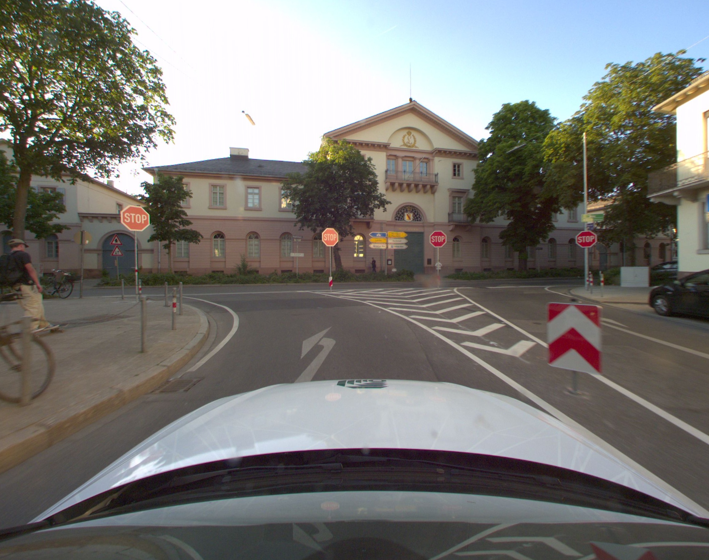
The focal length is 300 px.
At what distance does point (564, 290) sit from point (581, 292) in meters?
2.08

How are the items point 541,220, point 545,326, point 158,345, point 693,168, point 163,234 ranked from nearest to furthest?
point 545,326
point 158,345
point 693,168
point 163,234
point 541,220

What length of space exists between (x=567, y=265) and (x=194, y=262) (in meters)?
41.2

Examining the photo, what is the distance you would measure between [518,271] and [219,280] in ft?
93.1

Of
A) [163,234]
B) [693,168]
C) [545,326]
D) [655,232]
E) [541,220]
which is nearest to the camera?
[545,326]

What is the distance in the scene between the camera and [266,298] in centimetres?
1261

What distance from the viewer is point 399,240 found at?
25428 mm

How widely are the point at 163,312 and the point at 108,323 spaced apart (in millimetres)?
1710

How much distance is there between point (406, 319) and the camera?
311 inches

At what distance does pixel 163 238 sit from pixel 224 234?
18.9 feet

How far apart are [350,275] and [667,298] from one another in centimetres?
1805

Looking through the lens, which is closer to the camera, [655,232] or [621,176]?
[621,176]

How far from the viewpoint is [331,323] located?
767 centimetres

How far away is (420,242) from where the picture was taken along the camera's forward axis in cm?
3206

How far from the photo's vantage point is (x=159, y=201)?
2084cm

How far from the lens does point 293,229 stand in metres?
28.9

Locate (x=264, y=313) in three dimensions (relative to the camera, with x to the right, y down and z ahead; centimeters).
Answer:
(-272, 98, 927)

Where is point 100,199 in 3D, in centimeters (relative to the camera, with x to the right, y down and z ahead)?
(-2360, -743, 2799)

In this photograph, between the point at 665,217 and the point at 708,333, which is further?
the point at 665,217

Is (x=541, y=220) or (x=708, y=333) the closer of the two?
(x=708, y=333)

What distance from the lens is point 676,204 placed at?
13023 mm

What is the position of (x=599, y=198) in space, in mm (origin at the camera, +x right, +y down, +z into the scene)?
(20598, -6801, 24761)

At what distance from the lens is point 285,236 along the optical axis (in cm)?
3338
